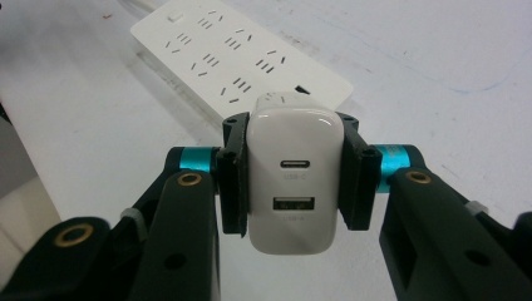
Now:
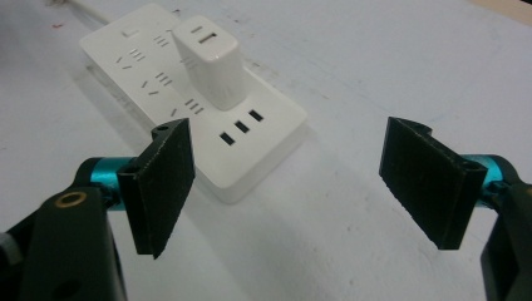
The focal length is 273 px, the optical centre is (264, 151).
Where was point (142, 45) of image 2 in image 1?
[188, 29]
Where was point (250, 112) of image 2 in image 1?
[296, 88]
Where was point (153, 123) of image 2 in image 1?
[205, 103]
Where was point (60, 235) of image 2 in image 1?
on the gripper
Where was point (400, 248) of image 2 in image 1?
hidden
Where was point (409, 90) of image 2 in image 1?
[460, 59]
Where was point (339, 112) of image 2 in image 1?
[384, 85]
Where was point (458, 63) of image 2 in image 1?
[519, 24]
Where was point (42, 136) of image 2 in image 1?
[105, 119]
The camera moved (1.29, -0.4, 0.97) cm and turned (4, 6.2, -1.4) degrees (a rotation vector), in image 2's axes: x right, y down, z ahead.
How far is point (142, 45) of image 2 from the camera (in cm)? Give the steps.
In image 1: (188, 29)
Lens distortion: small
Without the rotation = (188, 29) rotated by (-4, -6.2, 1.4) degrees = (161, 45)
Shift in x = 161 - 142 = 19 px
Pixels from centre = 161 - 264 = -103 px
Depth = (focal length * move right - pixels from centre * move ahead) / shift = (273 * 1.29 - (-103) * 0.97) / 19 = (352.17 - (-99.91)) / 19 = 452.08 / 19 = 23.8 cm
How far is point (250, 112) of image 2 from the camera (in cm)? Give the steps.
In image 1: (296, 88)
Lens distortion: small
Without the rotation = (296, 88) rotated by (-4, -6.2, 1.4) degrees = (267, 109)
Shift in x = 267 - 250 = 17 px
Pixels from centre = 267 - 264 = 3 px
Depth = (focal length * move right - pixels from centre * move ahead) / shift = (273 * 1.29 - 3 * 0.97) / 17 = (352.17 - 2.91) / 17 = 349.26 / 17 = 20.5 cm
